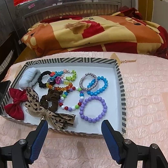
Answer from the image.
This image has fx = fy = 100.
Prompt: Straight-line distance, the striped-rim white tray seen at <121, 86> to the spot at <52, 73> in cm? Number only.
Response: 20

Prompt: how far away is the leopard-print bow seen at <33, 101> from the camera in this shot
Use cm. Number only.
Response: 21

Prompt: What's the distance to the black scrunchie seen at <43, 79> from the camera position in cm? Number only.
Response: 31

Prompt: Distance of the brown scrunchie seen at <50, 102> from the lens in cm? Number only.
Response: 24

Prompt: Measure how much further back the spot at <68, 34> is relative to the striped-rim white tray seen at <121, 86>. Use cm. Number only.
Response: 9

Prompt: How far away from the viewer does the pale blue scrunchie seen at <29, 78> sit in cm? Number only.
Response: 27

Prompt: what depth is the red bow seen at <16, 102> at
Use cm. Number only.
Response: 23

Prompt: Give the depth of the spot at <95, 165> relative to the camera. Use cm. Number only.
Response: 15

